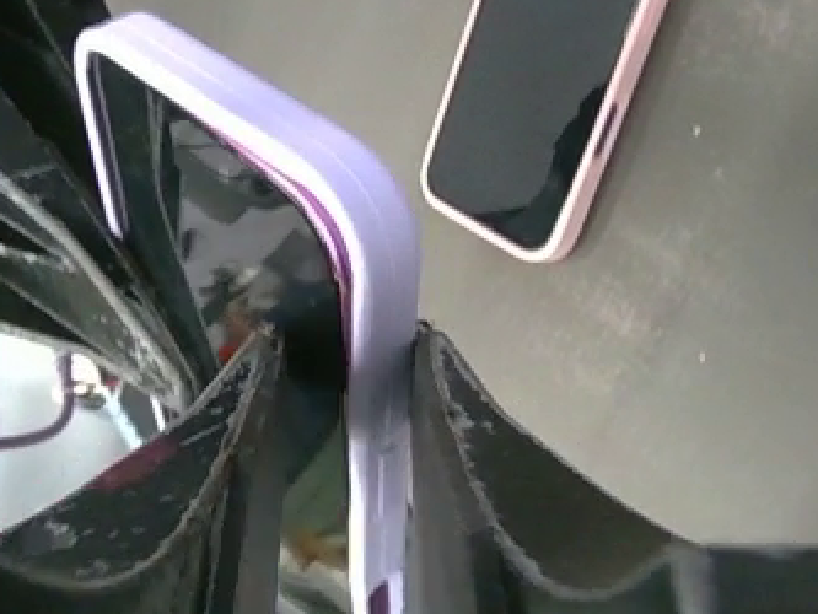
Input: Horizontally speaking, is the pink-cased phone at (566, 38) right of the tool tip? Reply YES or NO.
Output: YES
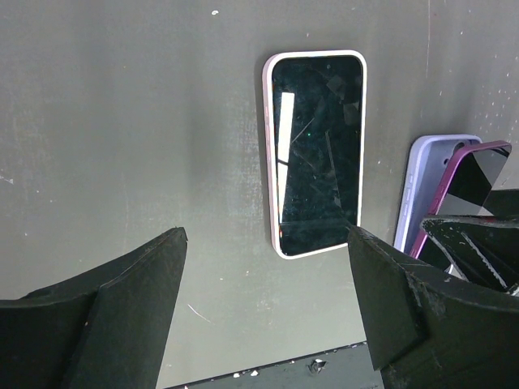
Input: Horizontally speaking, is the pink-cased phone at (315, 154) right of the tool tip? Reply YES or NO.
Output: YES
